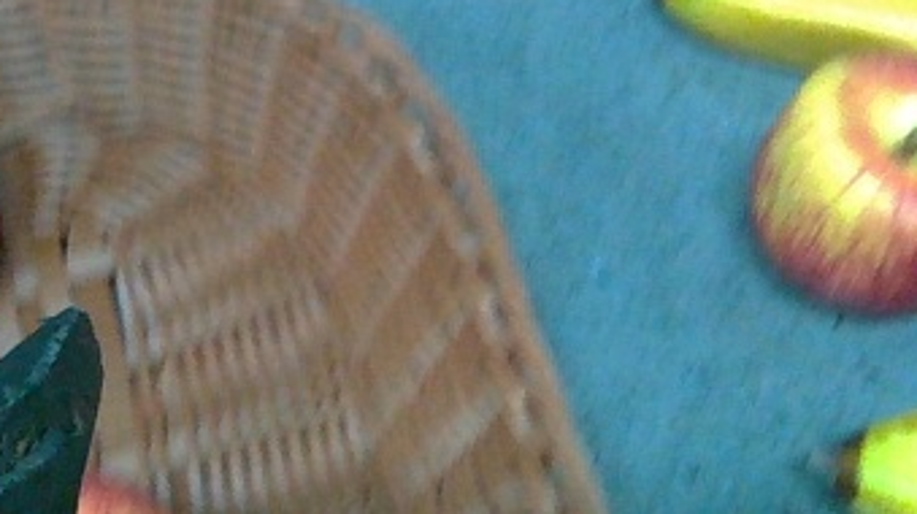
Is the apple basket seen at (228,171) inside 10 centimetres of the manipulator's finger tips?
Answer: No.
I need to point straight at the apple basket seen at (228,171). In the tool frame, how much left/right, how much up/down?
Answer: 7.1 centimetres left, 11.3 centimetres down.
